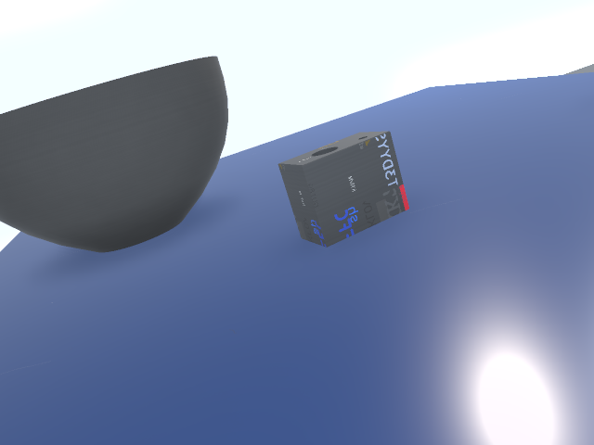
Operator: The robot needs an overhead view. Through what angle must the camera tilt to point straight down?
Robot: 74 degrees.
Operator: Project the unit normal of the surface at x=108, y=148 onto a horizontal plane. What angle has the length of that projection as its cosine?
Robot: 17 degrees.
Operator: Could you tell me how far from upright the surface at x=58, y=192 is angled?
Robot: 27 degrees.
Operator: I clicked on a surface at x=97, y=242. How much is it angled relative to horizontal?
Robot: 37 degrees.
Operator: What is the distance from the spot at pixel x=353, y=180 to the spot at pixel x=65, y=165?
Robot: 197 mm.
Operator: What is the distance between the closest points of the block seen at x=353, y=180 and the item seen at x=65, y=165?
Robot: 108 mm.
